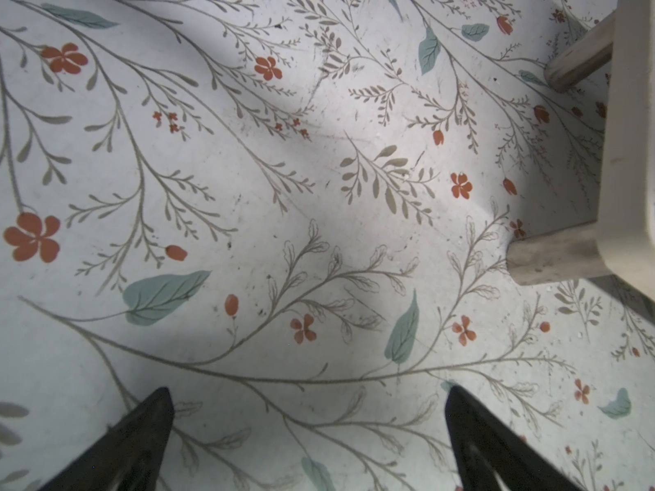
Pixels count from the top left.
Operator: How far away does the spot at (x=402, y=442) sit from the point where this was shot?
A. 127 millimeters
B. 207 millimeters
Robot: A. 127 millimeters
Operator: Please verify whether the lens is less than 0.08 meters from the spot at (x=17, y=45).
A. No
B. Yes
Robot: A. No
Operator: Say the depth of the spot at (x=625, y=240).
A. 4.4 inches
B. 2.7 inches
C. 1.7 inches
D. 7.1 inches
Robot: A. 4.4 inches
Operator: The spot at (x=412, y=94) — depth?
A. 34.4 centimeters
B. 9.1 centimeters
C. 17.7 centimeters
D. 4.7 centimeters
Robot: C. 17.7 centimeters
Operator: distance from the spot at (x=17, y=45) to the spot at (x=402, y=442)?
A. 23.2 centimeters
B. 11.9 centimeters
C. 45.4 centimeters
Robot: A. 23.2 centimeters
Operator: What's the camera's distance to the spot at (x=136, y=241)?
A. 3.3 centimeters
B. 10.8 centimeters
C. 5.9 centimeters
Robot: B. 10.8 centimeters
